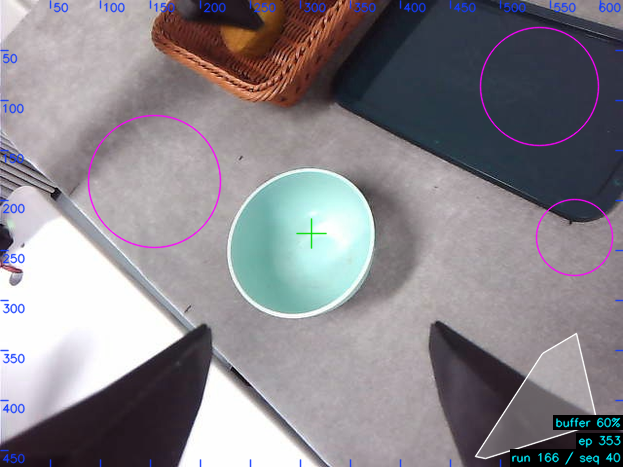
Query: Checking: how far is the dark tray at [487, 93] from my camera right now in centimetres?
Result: 38.0 cm
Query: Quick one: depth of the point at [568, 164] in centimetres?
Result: 34.0 cm
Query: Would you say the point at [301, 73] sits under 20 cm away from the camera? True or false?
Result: false
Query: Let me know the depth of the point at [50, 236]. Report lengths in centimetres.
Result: 48.9 cm
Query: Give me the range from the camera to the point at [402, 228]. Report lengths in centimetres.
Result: 36.9 cm
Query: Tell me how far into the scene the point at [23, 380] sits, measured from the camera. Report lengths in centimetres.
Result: 43.5 cm
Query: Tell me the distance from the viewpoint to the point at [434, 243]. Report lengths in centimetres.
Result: 35.6 cm
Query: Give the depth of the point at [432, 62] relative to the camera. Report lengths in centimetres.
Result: 40.7 cm
